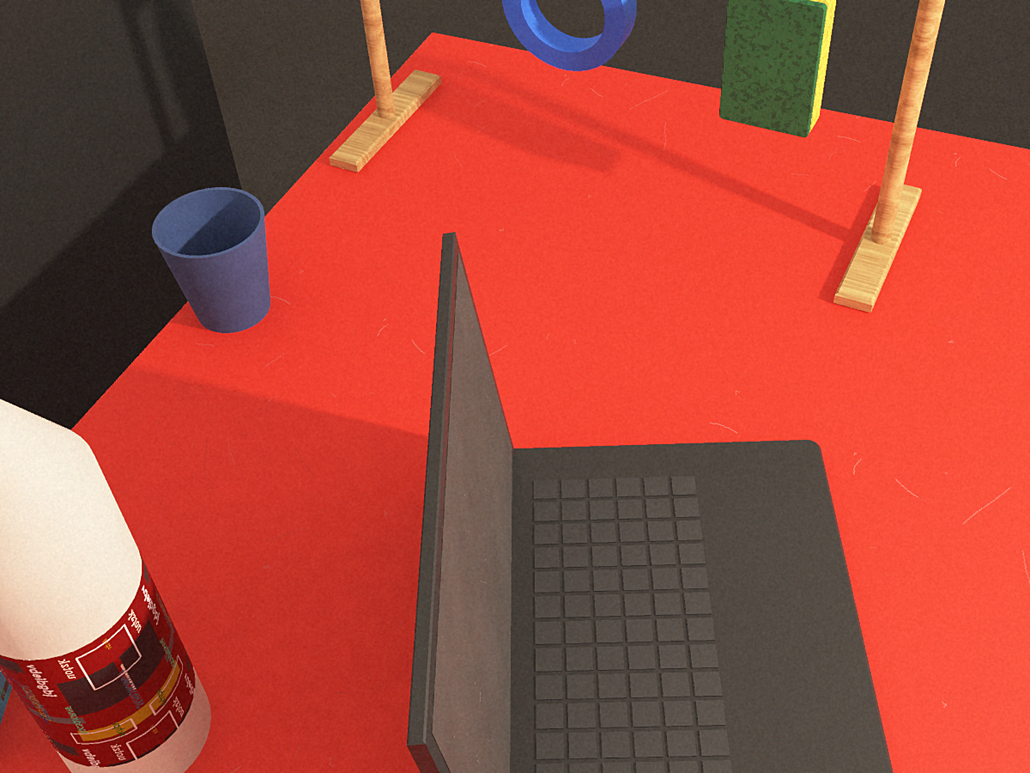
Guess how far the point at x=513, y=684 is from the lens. Approximately 73.3 centimeters
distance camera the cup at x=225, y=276 Approximately 92.3 centimeters
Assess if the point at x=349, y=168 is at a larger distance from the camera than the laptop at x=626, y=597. Yes
